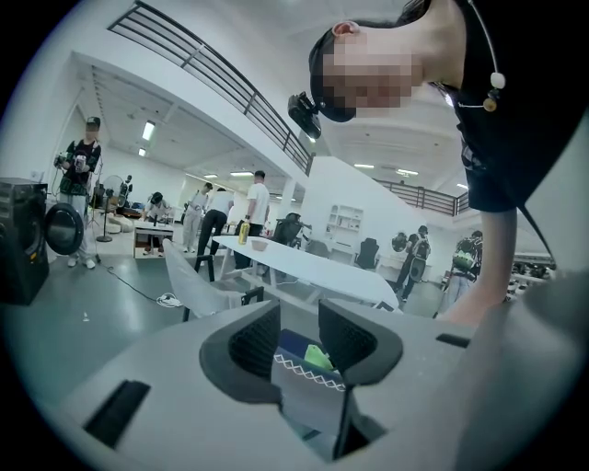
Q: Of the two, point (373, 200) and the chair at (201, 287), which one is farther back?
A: point (373, 200)
